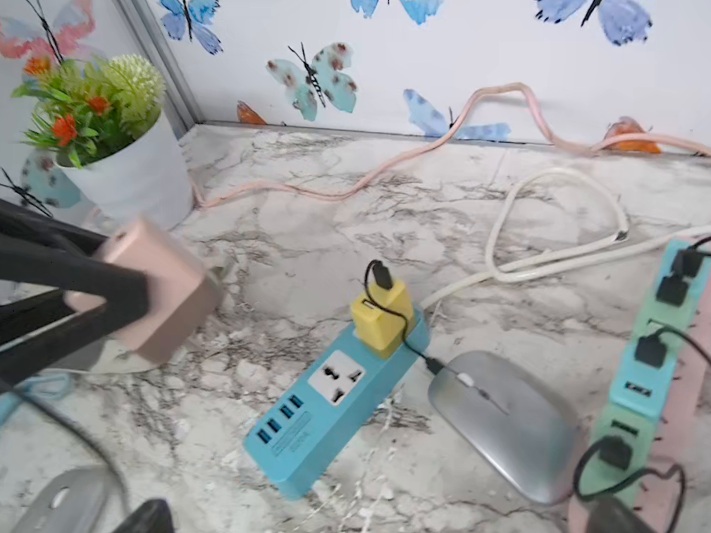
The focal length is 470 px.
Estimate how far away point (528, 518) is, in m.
0.29
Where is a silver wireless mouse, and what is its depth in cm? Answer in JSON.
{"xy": [499, 417], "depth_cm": 32.6}
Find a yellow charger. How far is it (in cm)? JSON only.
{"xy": [382, 317], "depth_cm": 32.8}
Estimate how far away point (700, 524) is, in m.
0.27
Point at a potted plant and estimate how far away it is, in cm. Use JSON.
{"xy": [118, 147], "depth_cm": 51.6}
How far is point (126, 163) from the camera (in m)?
0.50
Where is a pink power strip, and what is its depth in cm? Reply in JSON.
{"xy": [705, 334], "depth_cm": 33.6}
